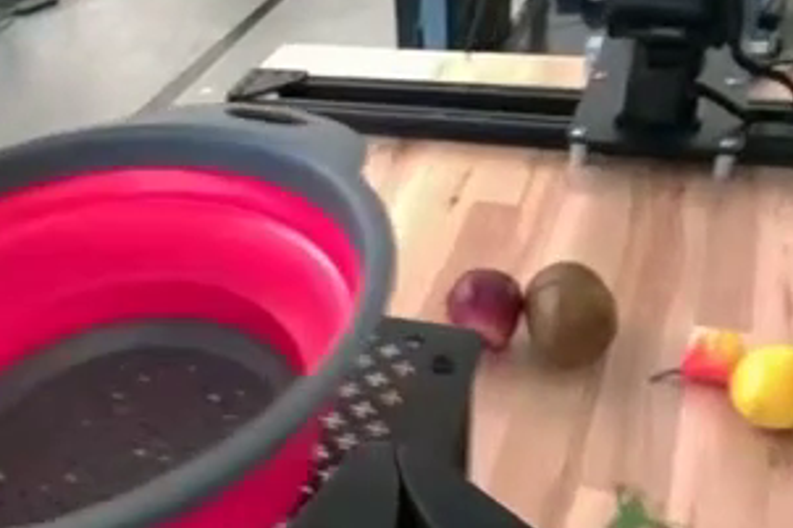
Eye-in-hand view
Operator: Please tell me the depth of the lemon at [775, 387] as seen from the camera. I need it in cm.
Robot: Somewhere near 43.5 cm.
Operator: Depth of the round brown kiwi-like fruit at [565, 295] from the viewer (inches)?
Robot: Roughly 19.4 in.
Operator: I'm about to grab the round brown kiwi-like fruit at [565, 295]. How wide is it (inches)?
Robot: It measures about 2.0 in.
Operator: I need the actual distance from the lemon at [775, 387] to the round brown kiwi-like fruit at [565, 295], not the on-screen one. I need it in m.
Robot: Best guess: 0.120 m.
